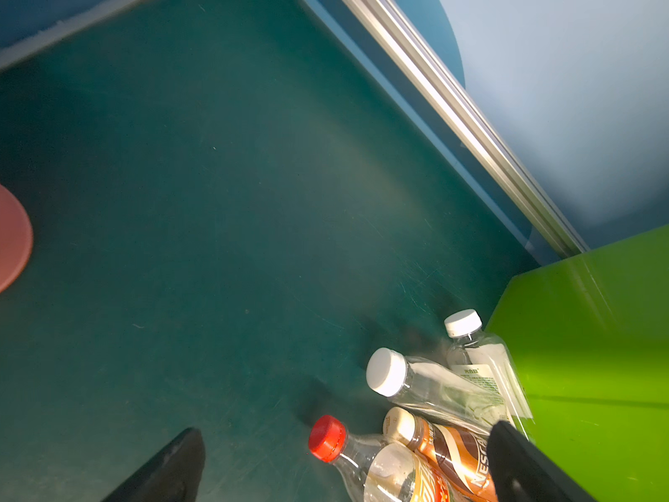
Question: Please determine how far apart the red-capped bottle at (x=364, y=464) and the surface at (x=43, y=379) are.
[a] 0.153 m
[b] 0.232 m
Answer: b

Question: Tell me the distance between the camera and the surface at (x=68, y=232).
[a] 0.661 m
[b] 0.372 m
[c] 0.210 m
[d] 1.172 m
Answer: c

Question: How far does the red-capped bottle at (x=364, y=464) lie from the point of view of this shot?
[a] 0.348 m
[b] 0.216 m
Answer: b

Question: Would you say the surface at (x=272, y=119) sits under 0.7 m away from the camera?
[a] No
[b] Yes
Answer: b

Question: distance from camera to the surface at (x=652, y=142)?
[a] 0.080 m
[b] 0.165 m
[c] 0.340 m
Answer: c

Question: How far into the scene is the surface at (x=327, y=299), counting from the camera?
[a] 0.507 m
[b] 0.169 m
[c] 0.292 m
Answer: c

